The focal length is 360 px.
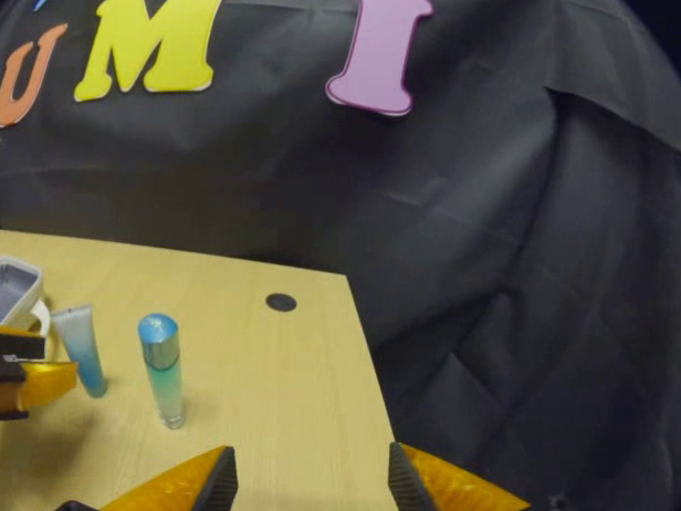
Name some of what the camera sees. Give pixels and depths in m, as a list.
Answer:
- black cloth wall [291, 191]: 0.726 m

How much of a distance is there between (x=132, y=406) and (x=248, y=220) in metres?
0.49

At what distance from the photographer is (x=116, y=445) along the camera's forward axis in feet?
0.95

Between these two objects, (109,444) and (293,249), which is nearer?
(109,444)

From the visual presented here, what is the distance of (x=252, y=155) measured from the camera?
68.3 cm

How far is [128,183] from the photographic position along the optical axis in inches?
26.14

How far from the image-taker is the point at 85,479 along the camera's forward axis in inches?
9.00

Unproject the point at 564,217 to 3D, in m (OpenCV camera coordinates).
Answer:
(0.507, -0.125, 0.715)

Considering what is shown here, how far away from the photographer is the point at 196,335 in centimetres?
51.1

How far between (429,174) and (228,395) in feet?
2.03

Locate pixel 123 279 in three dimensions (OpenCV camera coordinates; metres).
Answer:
(-0.404, 0.033, 0.594)

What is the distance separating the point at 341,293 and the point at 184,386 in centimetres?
39.6

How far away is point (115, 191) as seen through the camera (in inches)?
26.20

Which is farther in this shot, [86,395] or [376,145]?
[376,145]

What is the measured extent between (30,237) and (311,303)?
706 millimetres

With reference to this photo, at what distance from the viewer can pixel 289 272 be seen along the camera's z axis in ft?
2.51

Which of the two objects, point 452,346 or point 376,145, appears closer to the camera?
point 376,145

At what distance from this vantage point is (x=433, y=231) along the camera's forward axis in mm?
806
